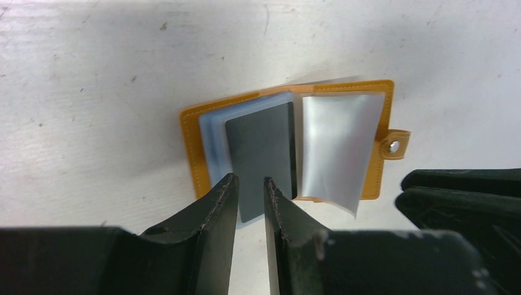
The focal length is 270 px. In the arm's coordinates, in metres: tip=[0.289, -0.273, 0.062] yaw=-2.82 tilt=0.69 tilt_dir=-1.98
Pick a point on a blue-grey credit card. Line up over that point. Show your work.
Blue-grey credit card: at (261, 153)
Spot straight below the gripper: (225, 157)
Error right in the image ≈ 0.028 m
Error up in the image ≈ -0.003 m
Image right, in the arm's axes = (cos(yaw), sin(yaw)) = (cos(-2.82), sin(-2.82)) = (-0.949, -0.316)
Image up, in the arm's axes = (-sin(yaw), cos(yaw)) = (0.316, -0.949)
Move = error right · image right + error up · image up = 0.028 · (-0.949, -0.316) + (-0.003) · (0.316, -0.949) = (-0.028, -0.006) m
Target = tip + move = (0.289, -0.273) + (-0.028, -0.006) = (0.261, -0.279) m
Distance to move = √((-0.028)² + (-0.006)²) = 0.029 m
Lined up already (within 0.02 m)? 0.029 ≥ 0.02, so no
